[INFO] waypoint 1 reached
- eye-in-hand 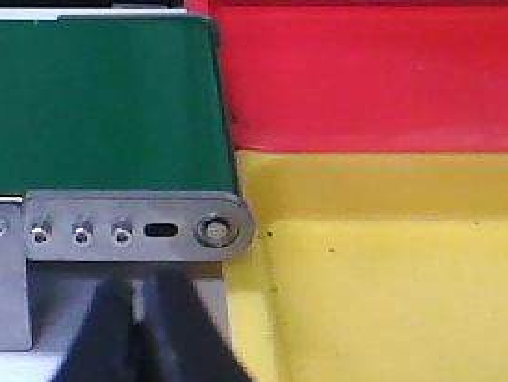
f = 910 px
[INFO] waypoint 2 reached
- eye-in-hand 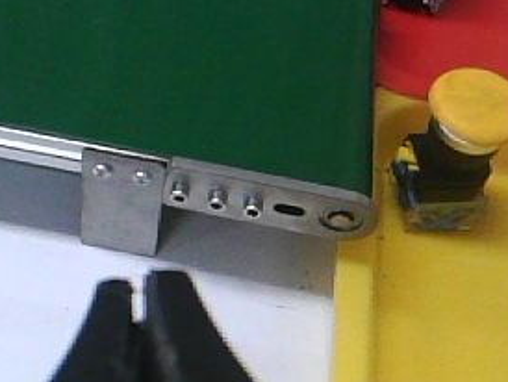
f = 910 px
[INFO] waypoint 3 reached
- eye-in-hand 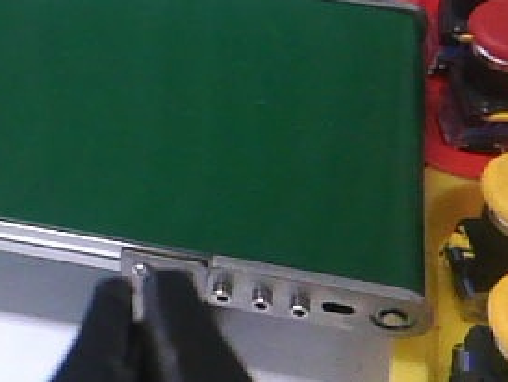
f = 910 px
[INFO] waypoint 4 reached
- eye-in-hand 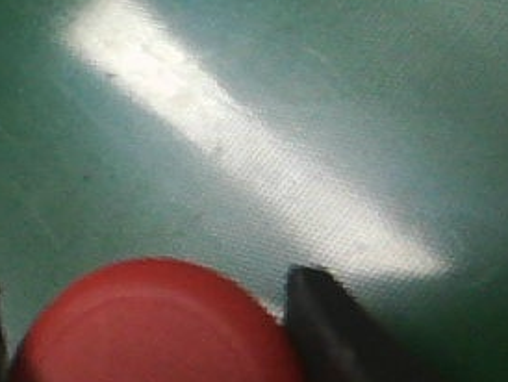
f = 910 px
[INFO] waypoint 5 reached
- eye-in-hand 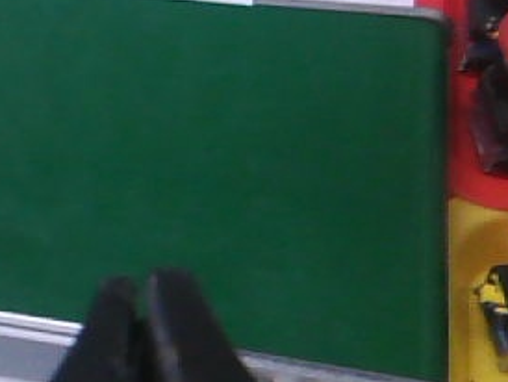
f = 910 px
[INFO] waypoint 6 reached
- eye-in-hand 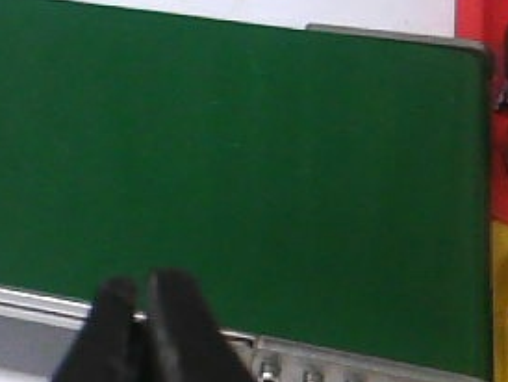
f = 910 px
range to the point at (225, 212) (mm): 348
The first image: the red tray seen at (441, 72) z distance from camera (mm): 557
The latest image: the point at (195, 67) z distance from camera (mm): 389
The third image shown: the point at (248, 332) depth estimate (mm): 402
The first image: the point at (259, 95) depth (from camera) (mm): 521
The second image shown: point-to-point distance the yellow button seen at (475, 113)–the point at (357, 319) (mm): 93
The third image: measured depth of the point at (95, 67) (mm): 393
